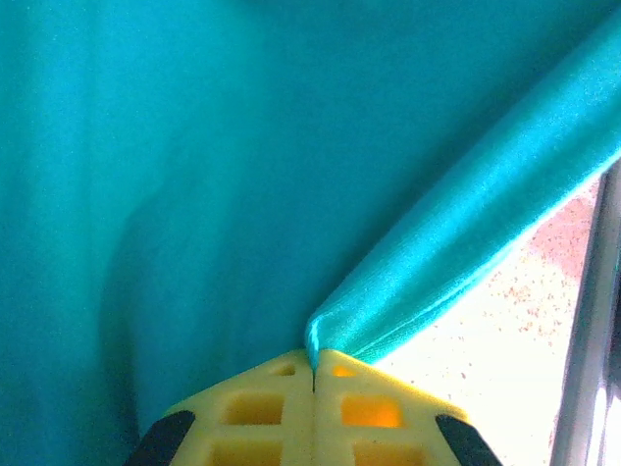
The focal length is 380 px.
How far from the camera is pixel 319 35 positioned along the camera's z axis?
5.32 inches

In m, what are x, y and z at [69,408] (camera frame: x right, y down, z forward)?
(-0.057, 0.041, 0.089)

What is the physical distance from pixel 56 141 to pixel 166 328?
0.185ft

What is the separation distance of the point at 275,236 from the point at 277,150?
3.0 centimetres

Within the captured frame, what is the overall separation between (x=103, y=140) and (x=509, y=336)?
207mm

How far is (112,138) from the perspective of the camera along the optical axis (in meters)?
0.109

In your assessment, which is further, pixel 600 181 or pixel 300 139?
pixel 600 181

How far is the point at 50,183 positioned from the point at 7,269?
2.3 cm

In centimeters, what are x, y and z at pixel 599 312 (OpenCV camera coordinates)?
(20.1, 5.5, 26.4)

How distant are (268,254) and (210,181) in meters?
0.030

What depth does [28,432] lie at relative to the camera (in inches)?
3.37

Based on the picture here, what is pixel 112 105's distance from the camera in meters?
0.110

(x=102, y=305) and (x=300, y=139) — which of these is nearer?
(x=102, y=305)

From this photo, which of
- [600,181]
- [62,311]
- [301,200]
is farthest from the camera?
[600,181]

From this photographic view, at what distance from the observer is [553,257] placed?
0.798 feet

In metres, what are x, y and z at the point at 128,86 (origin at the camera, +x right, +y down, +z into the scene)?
(-0.055, -0.044, 0.114)

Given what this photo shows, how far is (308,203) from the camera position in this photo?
0.388 ft

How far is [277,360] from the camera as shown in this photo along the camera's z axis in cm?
8.3

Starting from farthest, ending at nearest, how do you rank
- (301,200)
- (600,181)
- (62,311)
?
(600,181)
(301,200)
(62,311)

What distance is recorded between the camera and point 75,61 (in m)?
0.105

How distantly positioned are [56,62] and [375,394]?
11.4 centimetres

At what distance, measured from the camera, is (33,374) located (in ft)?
0.288
